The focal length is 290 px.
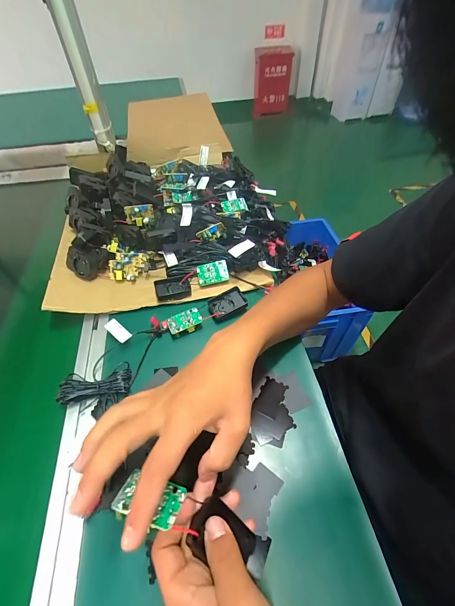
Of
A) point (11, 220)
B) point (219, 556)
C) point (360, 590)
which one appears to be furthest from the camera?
point (11, 220)

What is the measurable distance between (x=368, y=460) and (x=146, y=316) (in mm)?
384

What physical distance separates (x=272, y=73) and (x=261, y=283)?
2539 millimetres

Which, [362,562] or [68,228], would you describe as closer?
[362,562]

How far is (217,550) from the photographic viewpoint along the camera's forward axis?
0.726ft

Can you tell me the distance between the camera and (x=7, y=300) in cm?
97.6

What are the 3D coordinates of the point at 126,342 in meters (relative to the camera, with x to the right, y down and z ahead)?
(-0.151, 0.060, 0.431)

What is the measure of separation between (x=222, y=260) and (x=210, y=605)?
41.6 centimetres

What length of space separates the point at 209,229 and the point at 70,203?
1.003 ft

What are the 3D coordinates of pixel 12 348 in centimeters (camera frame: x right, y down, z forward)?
(-77.2, 16.5, 104.1)

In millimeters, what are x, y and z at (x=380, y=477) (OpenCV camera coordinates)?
(192, 219, 363)

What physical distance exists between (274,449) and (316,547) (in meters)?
0.097

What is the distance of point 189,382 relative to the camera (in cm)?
27.5

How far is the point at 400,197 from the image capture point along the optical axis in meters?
1.997

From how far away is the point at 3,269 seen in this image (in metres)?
0.939

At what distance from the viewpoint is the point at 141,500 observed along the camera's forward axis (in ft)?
0.661

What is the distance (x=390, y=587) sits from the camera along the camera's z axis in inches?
11.27

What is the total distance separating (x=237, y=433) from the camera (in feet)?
0.852

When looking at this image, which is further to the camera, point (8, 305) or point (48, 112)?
point (8, 305)

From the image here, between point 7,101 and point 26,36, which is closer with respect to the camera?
point 26,36

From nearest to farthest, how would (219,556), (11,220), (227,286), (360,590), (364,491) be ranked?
(219,556)
(360,590)
(364,491)
(227,286)
(11,220)

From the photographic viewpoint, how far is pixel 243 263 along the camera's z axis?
1.701ft

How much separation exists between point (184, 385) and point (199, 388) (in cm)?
1.5
